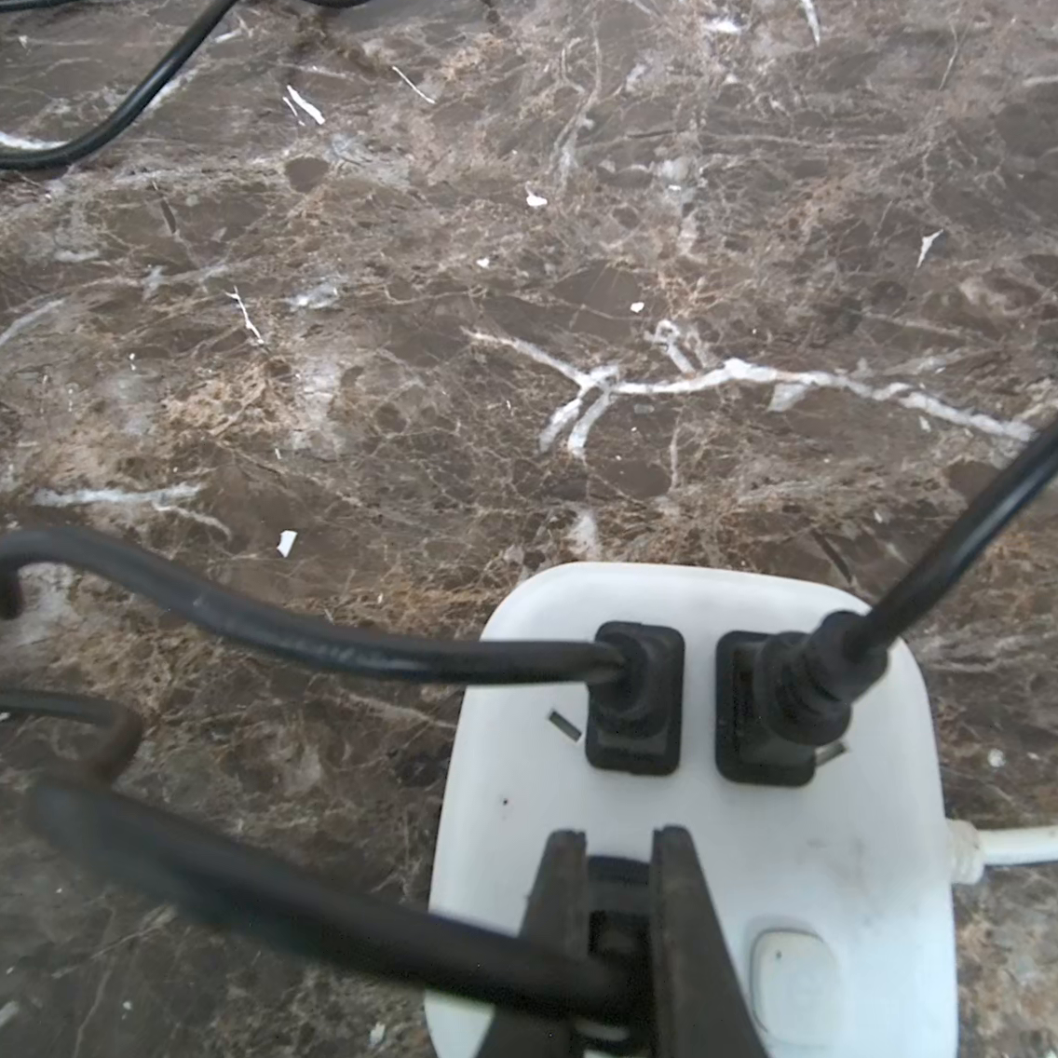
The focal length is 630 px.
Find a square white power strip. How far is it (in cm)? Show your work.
Position in the image: (826, 866)
Opposite edges: (446, 788), (949, 844)
Apparent size = √((949 − 446)² + (844 − 788)²) = 506 px
Physical size ≈ 10.0 cm
Depth = focal length × physical size / apparent size = 630 × 10.0 / 506 = 12.5 cm
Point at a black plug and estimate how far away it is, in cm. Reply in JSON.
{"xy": [795, 680], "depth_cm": 10.2}
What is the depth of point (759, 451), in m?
0.18
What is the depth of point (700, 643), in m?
0.13
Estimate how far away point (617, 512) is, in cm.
17.8
